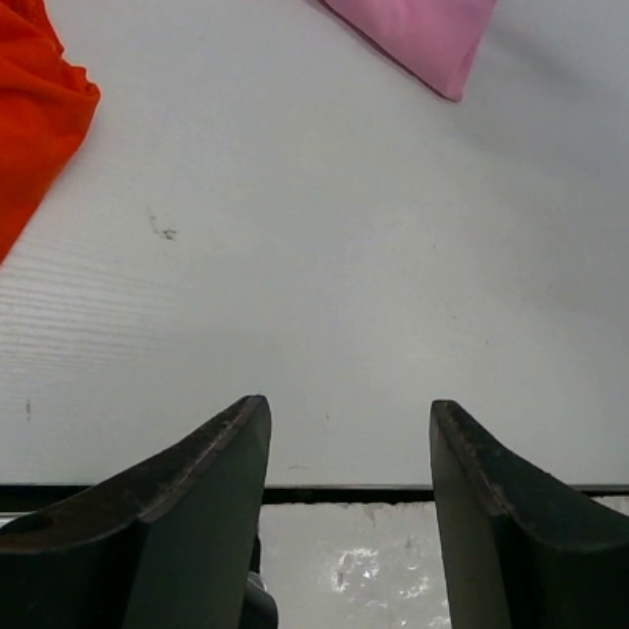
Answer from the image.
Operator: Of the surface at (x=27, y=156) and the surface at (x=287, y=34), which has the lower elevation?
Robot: the surface at (x=287, y=34)
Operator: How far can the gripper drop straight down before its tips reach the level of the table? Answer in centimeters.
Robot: approx. 20.9 centimeters
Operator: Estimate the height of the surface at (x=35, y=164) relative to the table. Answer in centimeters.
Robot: approx. 2.8 centimeters
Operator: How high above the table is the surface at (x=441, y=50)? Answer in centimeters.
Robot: approx. 2.1 centimeters
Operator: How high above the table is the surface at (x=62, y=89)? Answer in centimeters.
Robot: approx. 4.7 centimeters
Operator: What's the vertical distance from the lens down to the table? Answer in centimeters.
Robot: approx. 33.7 centimeters
